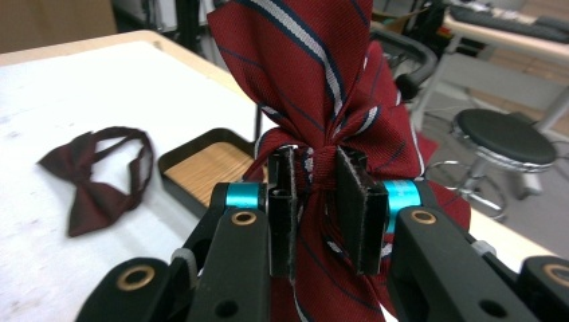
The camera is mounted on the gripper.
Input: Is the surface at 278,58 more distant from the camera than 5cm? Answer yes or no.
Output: Yes.
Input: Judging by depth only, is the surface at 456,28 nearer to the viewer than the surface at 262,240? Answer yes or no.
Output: No.
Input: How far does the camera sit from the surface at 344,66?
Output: ~9.0cm.
